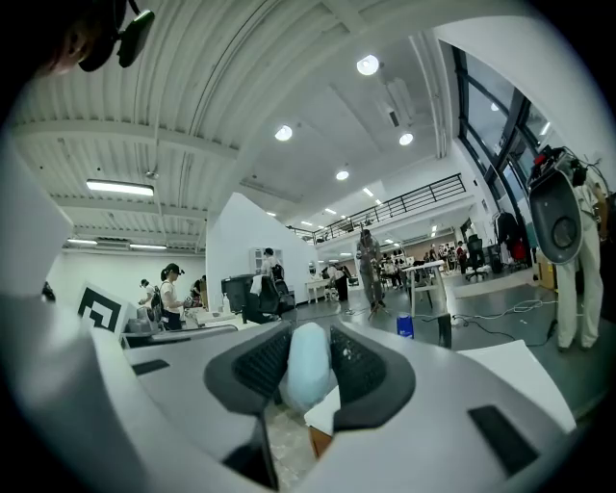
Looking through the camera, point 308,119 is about 3.7m away.
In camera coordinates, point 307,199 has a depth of 8.2m.
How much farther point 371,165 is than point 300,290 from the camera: 1.0m.
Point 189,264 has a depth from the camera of 4.2m.
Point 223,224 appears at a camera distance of 3.0m.
